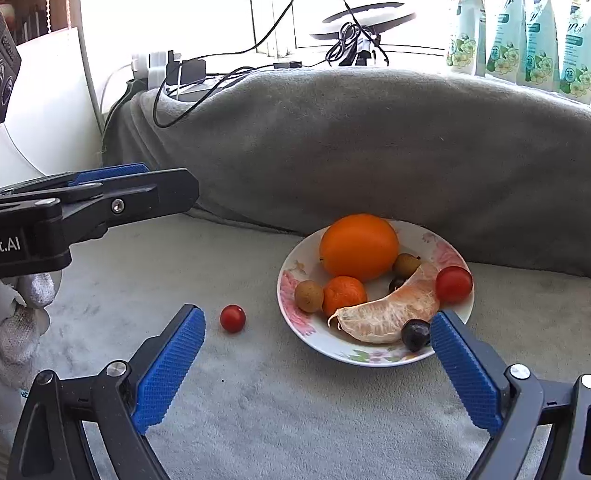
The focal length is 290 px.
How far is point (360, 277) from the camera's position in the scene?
0.259m

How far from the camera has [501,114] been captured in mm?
181

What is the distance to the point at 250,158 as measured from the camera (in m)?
0.303

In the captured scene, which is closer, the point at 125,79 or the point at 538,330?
the point at 538,330

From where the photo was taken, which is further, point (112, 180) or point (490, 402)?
point (112, 180)

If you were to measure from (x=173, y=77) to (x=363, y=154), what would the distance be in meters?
0.325

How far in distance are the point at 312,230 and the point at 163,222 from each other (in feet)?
0.823

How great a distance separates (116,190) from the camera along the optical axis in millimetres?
93

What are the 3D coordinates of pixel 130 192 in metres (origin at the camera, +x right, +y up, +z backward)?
(-0.062, 0.017, -0.094)

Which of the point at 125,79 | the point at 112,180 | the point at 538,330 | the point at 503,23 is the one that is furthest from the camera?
the point at 125,79

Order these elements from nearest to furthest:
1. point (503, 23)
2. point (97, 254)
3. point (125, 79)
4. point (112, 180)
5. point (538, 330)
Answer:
point (112, 180) → point (538, 330) → point (503, 23) → point (97, 254) → point (125, 79)

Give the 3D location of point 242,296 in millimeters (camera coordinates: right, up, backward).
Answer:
(-55, -59, -293)

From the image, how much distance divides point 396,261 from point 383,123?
131 millimetres

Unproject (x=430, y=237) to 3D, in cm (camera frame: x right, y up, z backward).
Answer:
(14.2, 0.2, -28.1)

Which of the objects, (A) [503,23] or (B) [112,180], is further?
(A) [503,23]

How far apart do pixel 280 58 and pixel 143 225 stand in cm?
83.0

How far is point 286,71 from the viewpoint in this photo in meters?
0.255

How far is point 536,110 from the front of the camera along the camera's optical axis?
16.1 centimetres

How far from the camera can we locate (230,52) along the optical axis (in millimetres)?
817

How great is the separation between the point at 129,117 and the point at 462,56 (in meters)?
0.521

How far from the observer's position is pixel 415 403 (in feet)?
0.586

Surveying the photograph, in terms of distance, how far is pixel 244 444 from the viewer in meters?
0.172

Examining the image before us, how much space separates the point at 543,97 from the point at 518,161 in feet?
0.222
